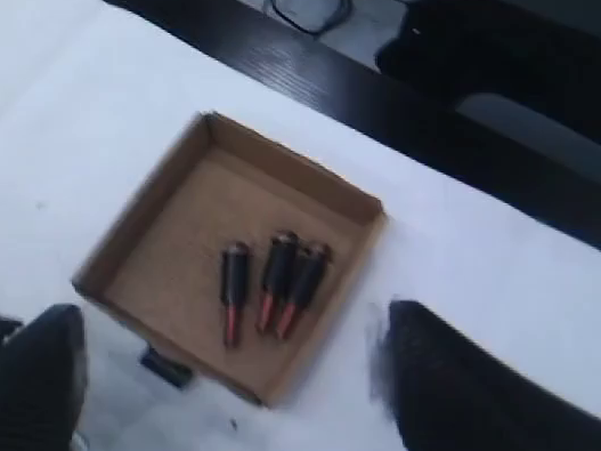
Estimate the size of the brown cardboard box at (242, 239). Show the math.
Real size: about 15.8 cm
Opposite edges: (172, 356), (295, 152)
Size in the image = sqrt((295 - 172)^2 + (356 - 152)^2) = 238 px
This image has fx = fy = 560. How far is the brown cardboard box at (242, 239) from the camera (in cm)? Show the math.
Depth = focal length * real size / size in the image = 560 * 15.8 / 238 = 37.2 cm
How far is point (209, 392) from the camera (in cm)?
37.4
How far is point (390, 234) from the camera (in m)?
0.411
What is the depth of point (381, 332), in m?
0.387
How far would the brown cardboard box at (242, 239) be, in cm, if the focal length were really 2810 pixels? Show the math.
Depth = focal length * real size / size in the image = 2810 * 15.8 / 238 = 186.5 cm
